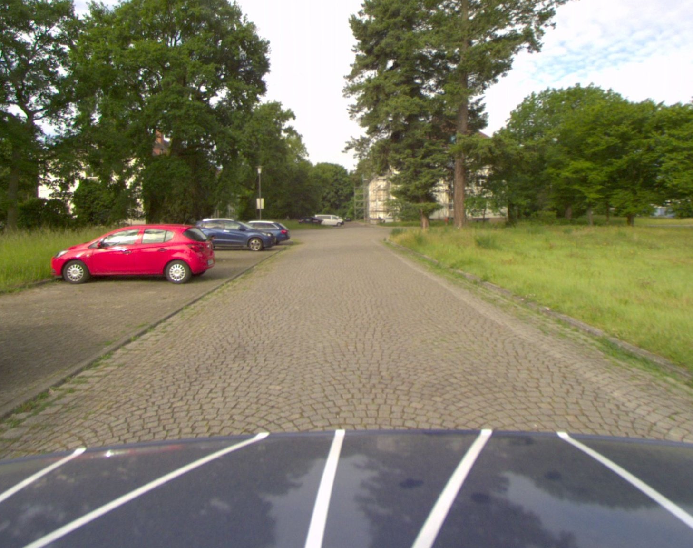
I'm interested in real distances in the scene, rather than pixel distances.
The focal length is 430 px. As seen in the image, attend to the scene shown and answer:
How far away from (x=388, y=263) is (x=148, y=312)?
9.03 metres

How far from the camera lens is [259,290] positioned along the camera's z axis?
1034cm

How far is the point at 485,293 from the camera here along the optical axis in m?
9.76

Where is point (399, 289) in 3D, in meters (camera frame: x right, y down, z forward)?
(1.20, 0.31, 9.99)

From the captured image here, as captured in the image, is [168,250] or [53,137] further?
[53,137]

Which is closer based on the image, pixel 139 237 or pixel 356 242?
pixel 139 237

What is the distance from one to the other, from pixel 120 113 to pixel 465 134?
31.0 metres

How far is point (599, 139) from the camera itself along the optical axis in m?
35.8

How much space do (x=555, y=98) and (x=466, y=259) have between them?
50.3 metres

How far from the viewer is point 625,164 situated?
38172 millimetres

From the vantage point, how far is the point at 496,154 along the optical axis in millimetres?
25496

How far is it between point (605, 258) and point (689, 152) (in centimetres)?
2311

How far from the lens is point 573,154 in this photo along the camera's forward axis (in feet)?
133

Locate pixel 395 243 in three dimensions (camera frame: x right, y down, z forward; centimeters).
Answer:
(281, -187, 2548)

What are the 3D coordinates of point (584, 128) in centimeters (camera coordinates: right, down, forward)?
(2009, -1231, 3551)

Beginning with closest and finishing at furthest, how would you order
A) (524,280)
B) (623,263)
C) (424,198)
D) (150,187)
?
(524,280), (623,263), (424,198), (150,187)

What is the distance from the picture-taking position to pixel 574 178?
37.5 m

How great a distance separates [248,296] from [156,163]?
32247 mm

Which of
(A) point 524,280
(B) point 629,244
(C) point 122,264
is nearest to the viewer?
(A) point 524,280

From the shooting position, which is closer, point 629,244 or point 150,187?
point 629,244

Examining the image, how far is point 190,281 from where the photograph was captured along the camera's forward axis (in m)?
12.0

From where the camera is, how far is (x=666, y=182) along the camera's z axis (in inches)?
1390

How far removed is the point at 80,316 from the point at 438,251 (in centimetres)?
1234
